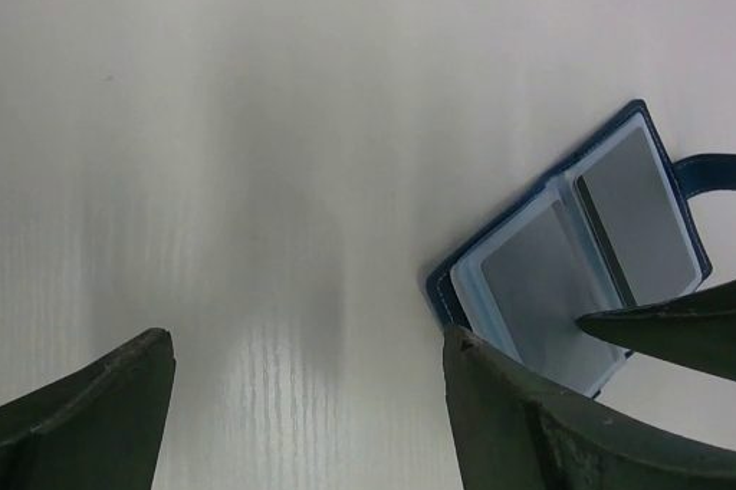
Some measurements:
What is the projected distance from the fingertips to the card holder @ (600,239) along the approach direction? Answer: Approx. 9.2 centimeters.
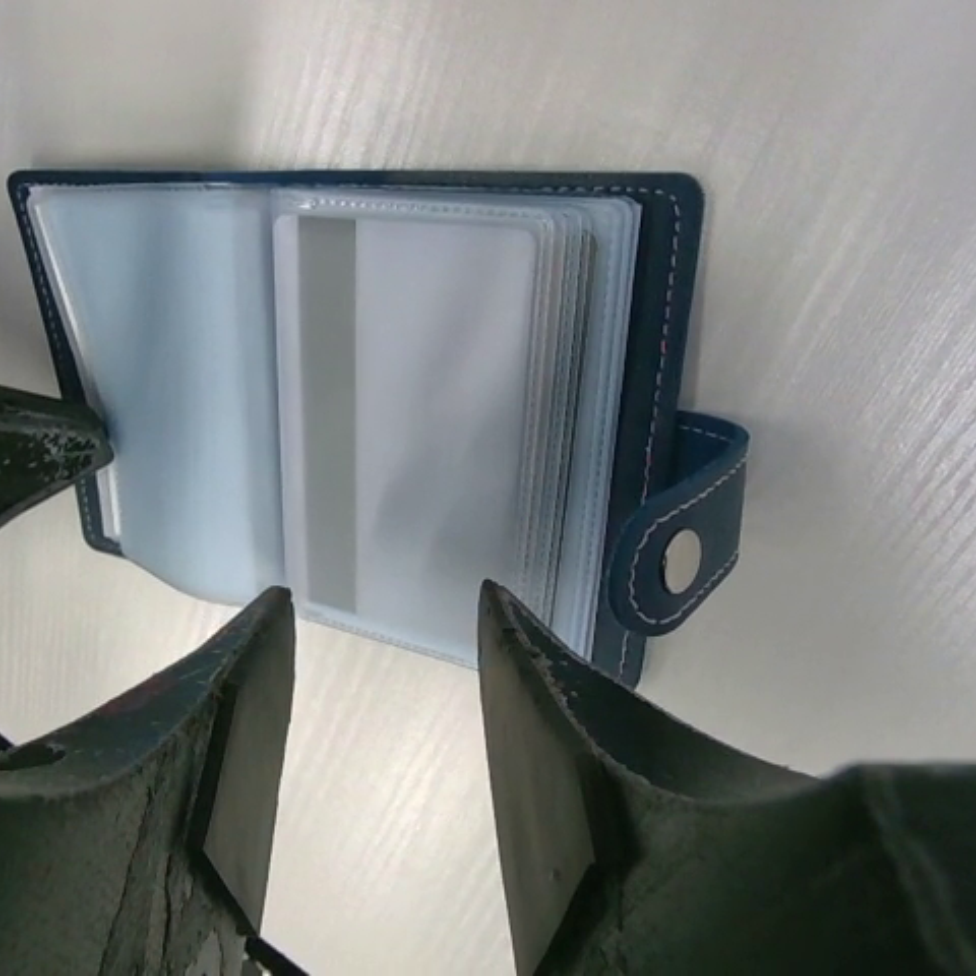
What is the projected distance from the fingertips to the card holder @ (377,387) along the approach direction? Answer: Approx. 4.2 centimeters.
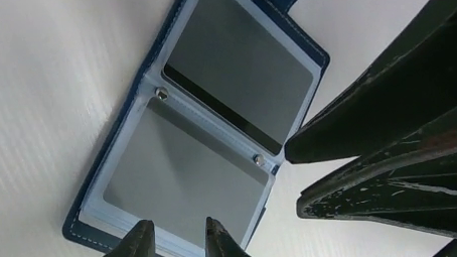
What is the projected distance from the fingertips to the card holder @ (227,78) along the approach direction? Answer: Approx. 8.7 centimeters.
